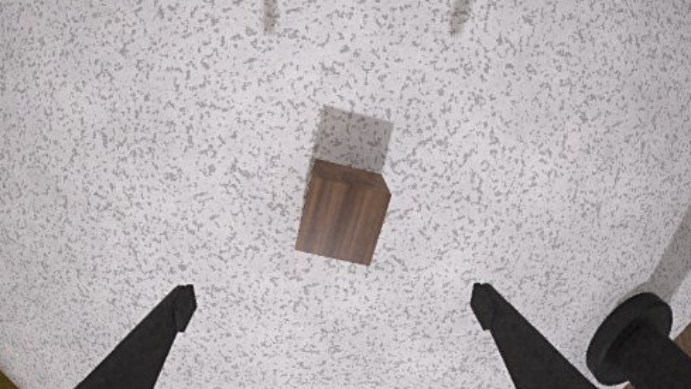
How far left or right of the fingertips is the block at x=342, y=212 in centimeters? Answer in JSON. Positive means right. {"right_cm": 0.5}
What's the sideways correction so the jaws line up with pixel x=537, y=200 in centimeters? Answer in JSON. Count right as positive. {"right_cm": 12.8}
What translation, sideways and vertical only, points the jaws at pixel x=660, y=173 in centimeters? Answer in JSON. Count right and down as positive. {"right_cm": 24.2, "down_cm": -0.7}
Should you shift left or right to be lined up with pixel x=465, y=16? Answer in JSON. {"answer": "right"}
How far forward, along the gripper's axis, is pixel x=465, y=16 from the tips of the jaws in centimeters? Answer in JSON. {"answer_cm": 11.2}
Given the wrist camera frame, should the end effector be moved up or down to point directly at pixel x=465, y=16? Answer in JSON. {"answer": "up"}
